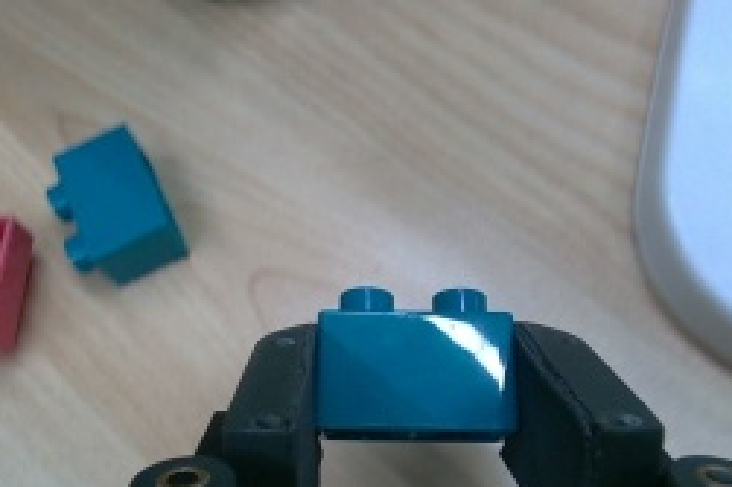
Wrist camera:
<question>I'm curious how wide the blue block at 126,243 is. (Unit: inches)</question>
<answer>0.8 in wide.</answer>
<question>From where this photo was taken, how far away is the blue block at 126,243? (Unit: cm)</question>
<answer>Somewhere near 14.0 cm.</answer>
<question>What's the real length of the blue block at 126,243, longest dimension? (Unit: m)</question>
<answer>around 0.034 m</answer>
